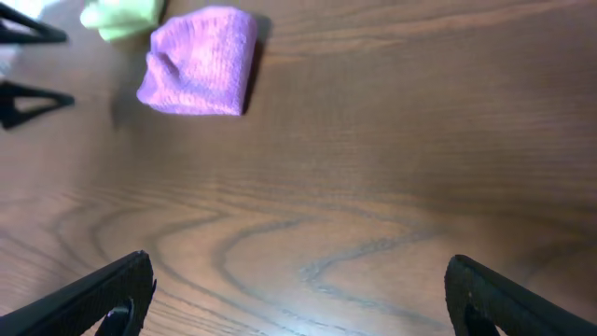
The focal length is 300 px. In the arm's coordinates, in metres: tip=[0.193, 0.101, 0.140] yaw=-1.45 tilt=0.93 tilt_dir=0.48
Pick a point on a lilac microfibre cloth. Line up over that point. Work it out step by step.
Lilac microfibre cloth: at (200, 56)
Where the gripper would land: (385, 291)
Offset right in the picture ≈ -0.179 m
Offset up in the picture ≈ 0.257 m
Picture right, in the arm's axes = (cos(yaw), sin(yaw)) = (cos(-1.45), sin(-1.45)) = (0.121, -0.993)
Picture up, in the arm's axes = (-sin(yaw), cos(yaw)) = (0.993, 0.121)
Move = offset right × picture right + offset up × picture up = -0.179 × (0.121, -0.993) + 0.257 × (0.993, 0.121) = (0.234, 0.209) m
Goal = tip + move = (0.193, 0.101) + (0.234, 0.209) = (0.427, 0.310) m
Distance to move = √(0.234² + 0.209²) = 0.314 m
Lined up already (within 0.02 m)? 0.314 ≥ 0.02, so no
